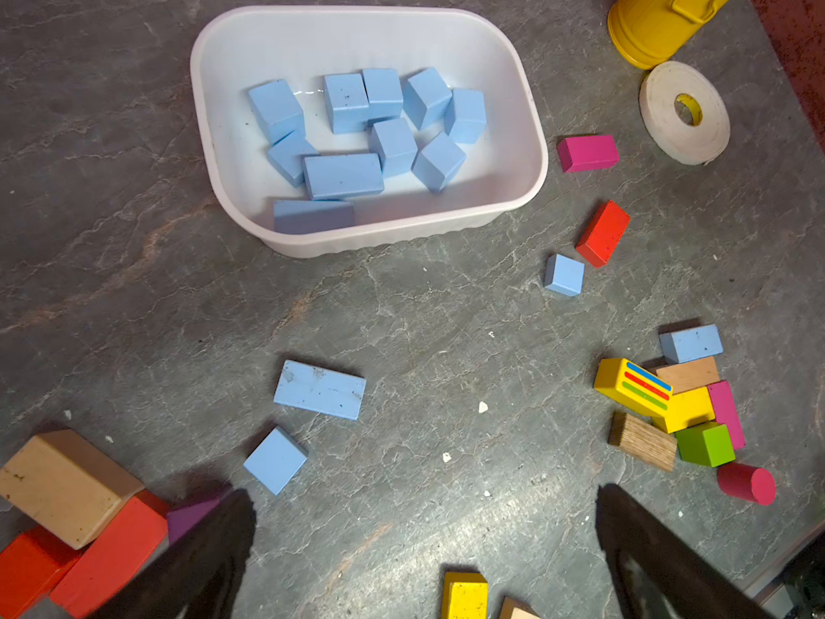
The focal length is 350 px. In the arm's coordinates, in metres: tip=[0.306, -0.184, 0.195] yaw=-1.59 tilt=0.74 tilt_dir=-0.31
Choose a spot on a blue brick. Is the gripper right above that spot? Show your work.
Blue brick: pixel (276, 460)
Spot straight below the gripper: (367, 433)
Gap right in the picture ≈ -0.062 m
Gap up in the picture ≈ -0.013 m
Picture right, in the arm's axes = (cos(yaw), sin(yaw)) = (cos(-1.59), sin(-1.59)) = (-0.019, -1.000)
Picture up, in the arm's axes = (-sin(yaw), cos(yaw)) = (1.000, -0.019)
Move = gap right × picture right + gap up × picture up = -0.062 × (-0.019, -1.000) + (-0.013) × (1.000, -0.019) = (-0.012, 0.062) m
Target = tip + move = (0.306, -0.184) + (-0.012, 0.062) = (0.294, -0.122) m
Distance to move = √((-0.012)² + 0.062²) = 0.063 m
Lined up (within 0.02 m)? 0.063 ≥ 0.02, so no
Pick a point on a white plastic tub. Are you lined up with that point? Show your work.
White plastic tub: pixel (256, 46)
Spot straight below the gripper: (367, 433)
Gap right in the picture ≈ -0.093 m
Gap up in the picture ≈ 0.259 m
Picture right, in the arm's axes = (cos(yaw), sin(yaw)) = (cos(-1.59), sin(-1.59)) = (-0.019, -1.000)
Picture up, in the arm's axes = (-sin(yaw), cos(yaw)) = (1.000, -0.019)
Move = gap right × picture right + gap up × picture up = -0.093 × (-0.019, -1.000) + 0.259 × (1.000, -0.019) = (0.261, 0.088) m
Target = tip + move = (0.306, -0.184) + (0.261, 0.088) = (0.567, -0.096) m
Distance to move = √(0.261² + 0.088²) = 0.275 m
Lined up (within 0.02 m)? 0.275 ≥ 0.02, so no
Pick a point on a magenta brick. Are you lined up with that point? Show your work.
Magenta brick: pixel (586, 153)
Spot straight below the gripper: (367, 433)
Gap right in the picture ≈ 0.211 m
Gap up in the picture ≈ 0.250 m
Picture right, in the arm's axes = (cos(yaw), sin(yaw)) = (cos(-1.59), sin(-1.59)) = (-0.019, -1.000)
Picture up, in the arm's axes = (-sin(yaw), cos(yaw)) = (1.000, -0.019)
Move = gap right × picture right + gap up × picture up = 0.211 × (-0.019, -1.000) + 0.250 × (1.000, -0.019) = (0.246, -0.216) m
Target = tip + move = (0.306, -0.184) + (0.246, -0.216) = (0.552, -0.400) m
Distance to move = √(0.246² + (-0.216)²) = 0.327 m
Lined up (within 0.02 m)? 0.327 ≥ 0.02, so no
